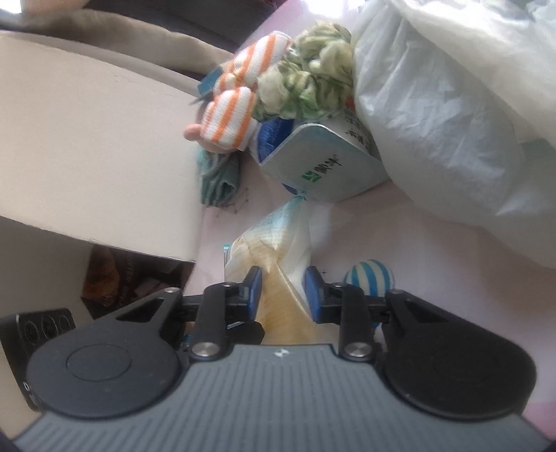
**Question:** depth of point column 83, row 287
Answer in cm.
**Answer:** The camera is 54.4 cm from point column 83, row 287.

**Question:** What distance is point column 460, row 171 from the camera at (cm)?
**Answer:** I'd say 7.5 cm.

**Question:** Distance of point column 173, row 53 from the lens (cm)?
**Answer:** Looks like 40.8 cm.

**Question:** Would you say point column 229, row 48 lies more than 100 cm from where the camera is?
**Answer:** No

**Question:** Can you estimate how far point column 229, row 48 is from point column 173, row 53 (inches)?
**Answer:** Approximately 8.7 in.

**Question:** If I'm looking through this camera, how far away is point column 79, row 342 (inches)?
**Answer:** Close to 1.8 in.

